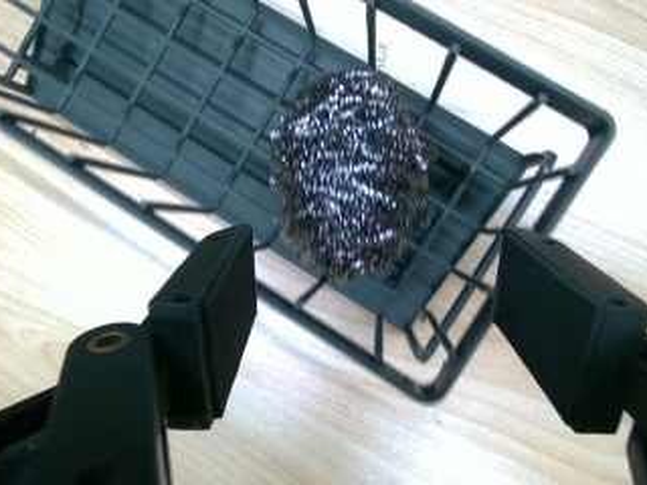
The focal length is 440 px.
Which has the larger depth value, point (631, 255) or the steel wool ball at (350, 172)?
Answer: I'd go with point (631, 255).
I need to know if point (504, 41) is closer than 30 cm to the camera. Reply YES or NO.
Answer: YES.
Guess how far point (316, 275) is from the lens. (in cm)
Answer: It's roughly 22.3 cm from the lens.
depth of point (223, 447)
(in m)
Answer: Point (223, 447) sits about 0.235 m away.
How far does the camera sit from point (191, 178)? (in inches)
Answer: Approximately 8.5 in.
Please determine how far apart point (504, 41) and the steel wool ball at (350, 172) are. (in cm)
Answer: Roughly 13.5 cm.
